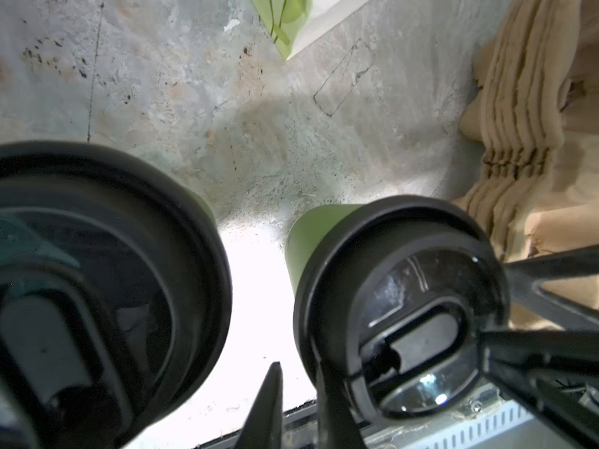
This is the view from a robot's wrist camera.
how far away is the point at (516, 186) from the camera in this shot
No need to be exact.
Roughly 6 inches.
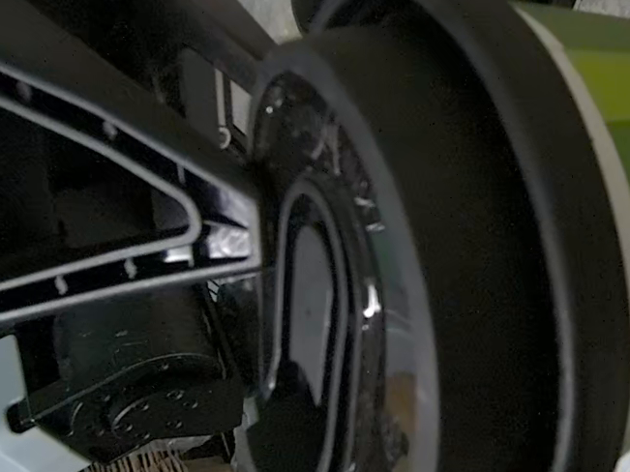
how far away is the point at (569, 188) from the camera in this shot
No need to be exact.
Roughly 3 inches.
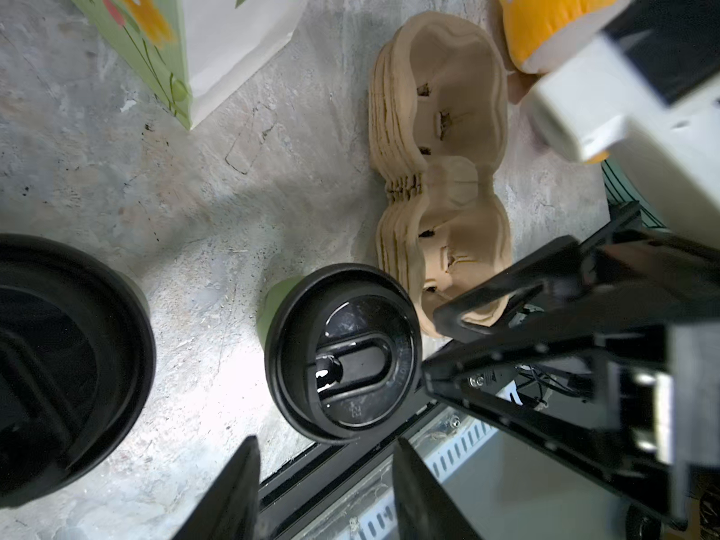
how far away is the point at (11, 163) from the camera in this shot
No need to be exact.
Roughly 6 inches.
